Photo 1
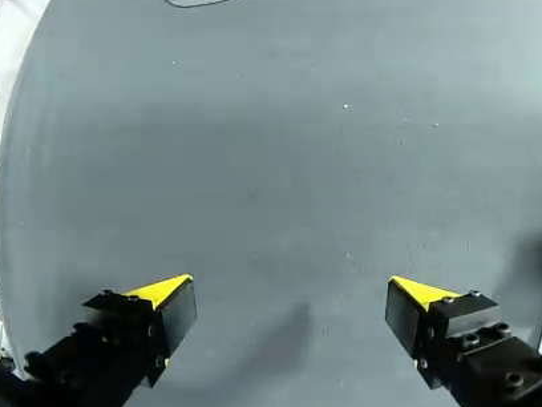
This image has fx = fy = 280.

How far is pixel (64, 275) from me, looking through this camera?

0.164 m

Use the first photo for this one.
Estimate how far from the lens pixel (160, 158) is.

0.161 m

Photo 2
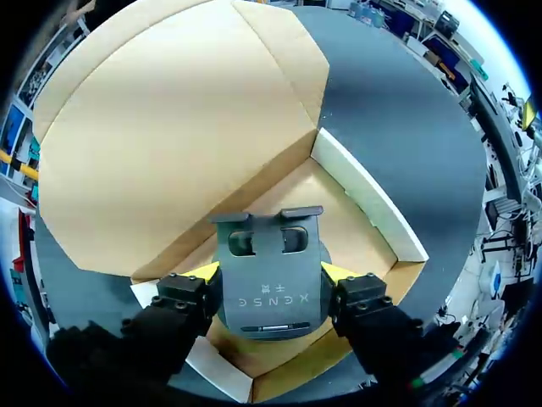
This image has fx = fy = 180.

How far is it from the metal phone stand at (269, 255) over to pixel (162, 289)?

0.058 m

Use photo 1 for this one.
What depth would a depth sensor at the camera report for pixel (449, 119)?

0.151 m

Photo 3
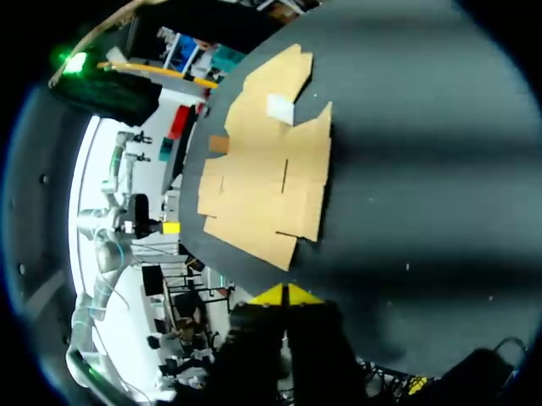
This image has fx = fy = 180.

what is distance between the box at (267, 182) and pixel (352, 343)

0.224 m

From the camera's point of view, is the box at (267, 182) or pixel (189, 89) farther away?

pixel (189, 89)

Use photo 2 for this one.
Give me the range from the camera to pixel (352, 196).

0.144 m

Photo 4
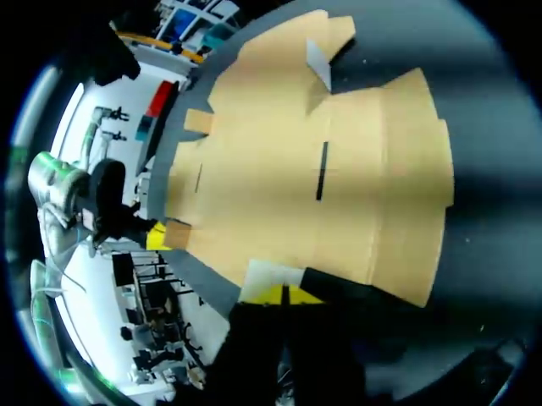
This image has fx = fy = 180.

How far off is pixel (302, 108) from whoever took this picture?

0.134 m

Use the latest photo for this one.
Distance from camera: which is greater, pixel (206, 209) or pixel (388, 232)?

pixel (206, 209)

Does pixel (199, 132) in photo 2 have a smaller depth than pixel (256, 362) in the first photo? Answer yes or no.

yes

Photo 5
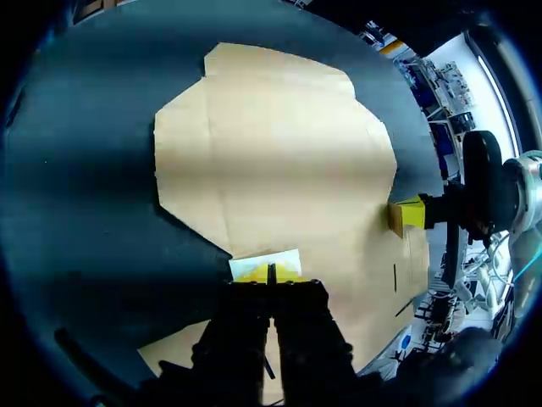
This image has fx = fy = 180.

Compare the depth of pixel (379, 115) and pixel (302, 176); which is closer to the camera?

pixel (302, 176)

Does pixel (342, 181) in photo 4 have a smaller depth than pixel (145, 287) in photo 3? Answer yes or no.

yes

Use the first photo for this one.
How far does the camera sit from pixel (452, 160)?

0.150 m

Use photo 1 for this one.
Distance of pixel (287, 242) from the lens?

0.155 m

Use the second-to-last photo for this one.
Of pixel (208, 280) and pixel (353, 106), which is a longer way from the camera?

pixel (208, 280)

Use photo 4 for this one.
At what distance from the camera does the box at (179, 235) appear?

0.221 m

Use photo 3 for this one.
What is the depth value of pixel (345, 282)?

0.149 m

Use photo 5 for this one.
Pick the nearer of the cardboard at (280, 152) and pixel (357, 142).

the cardboard at (280, 152)

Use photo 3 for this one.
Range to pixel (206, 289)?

1.642 m

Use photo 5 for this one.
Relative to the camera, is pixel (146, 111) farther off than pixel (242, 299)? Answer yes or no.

yes

